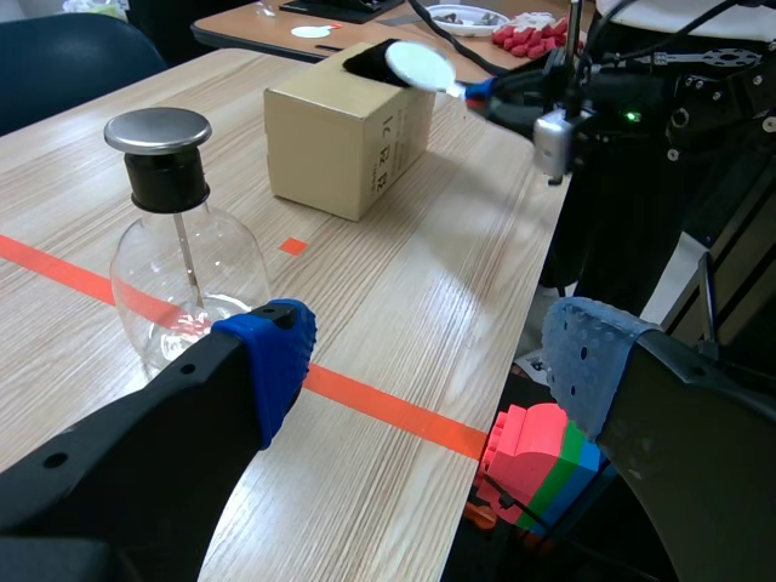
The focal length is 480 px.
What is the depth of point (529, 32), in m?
0.852
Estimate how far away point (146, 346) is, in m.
0.285
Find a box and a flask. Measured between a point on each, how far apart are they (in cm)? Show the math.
Box: pixel (344, 135), depth ≈ 39.9 cm
Flask: pixel (183, 280), depth ≈ 26.5 cm
Gap in the image plane ≈ 14.9 cm
Depth gap = 39.9 - 26.5 = 13.4 cm
Straight-line distance = sqrt(gap in the image plane^2 + depth gap^2) = sqrt(14.9^2 + 13.4^2) = 20.0 cm
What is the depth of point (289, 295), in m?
0.374
